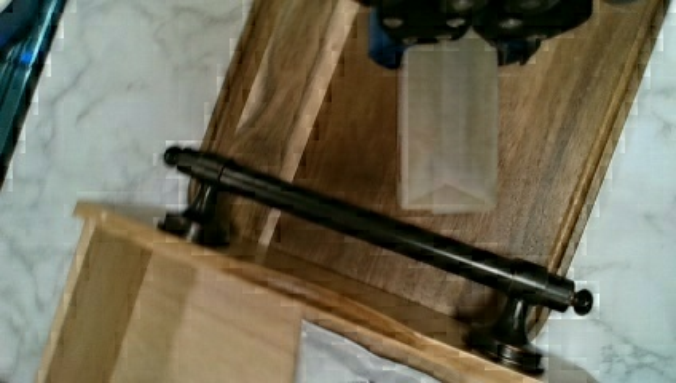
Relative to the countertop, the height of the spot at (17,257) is zero inches.
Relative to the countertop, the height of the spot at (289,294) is four inches.
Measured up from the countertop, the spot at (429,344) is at five inches.
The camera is sixteen inches above the countertop.
